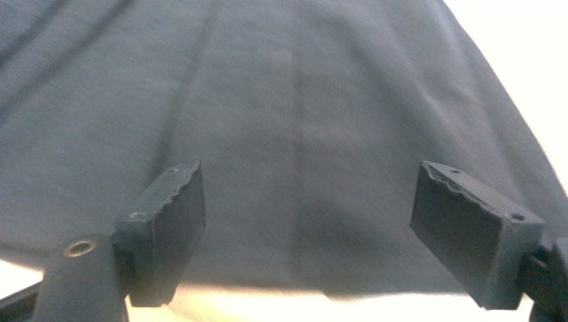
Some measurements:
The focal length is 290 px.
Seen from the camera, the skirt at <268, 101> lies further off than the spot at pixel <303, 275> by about 4 centimetres.
